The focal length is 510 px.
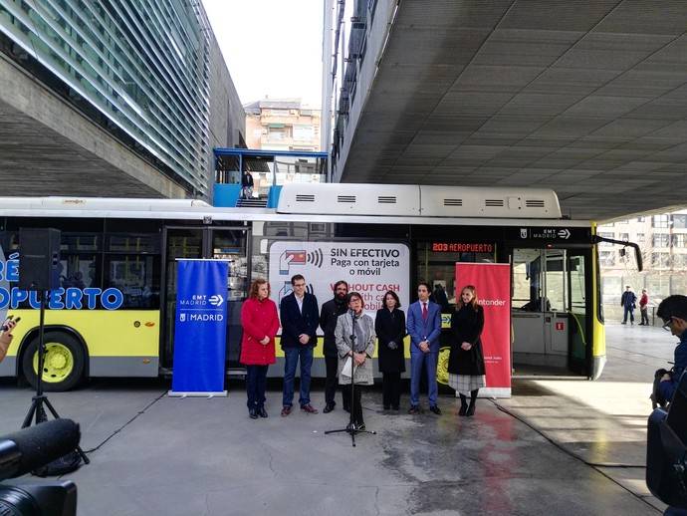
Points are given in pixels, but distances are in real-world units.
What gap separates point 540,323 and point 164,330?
7028 millimetres

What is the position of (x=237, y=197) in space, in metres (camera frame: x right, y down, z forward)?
(-2.69, -1.53, 12.82)

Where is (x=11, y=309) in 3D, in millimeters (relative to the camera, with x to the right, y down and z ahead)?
(-5414, 836, 8234)

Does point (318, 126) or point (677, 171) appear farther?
point (318, 126)

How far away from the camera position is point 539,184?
57.0ft

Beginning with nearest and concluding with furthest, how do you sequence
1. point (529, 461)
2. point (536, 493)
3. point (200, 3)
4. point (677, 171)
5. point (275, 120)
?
point (536, 493) < point (529, 461) < point (677, 171) < point (200, 3) < point (275, 120)

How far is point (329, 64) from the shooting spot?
34656 millimetres

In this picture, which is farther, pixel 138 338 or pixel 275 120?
pixel 275 120

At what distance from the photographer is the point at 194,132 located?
23250 millimetres

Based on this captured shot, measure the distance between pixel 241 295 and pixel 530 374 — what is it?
546cm

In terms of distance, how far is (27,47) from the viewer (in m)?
9.25

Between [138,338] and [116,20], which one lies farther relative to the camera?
[116,20]

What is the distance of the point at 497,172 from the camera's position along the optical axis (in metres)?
15.4

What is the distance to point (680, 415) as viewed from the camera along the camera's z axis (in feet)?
7.87

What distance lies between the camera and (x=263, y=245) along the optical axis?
27.9 feet

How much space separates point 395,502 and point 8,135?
10453 millimetres

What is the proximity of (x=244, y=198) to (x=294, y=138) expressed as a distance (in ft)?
213

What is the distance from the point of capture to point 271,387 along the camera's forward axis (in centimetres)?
892

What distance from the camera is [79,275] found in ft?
27.3

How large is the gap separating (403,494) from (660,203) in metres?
21.2

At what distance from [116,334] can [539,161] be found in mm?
11413

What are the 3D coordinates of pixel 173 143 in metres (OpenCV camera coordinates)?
(-6.52, -4.38, 19.41)

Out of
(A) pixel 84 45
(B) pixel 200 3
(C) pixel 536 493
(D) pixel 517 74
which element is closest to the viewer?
(C) pixel 536 493
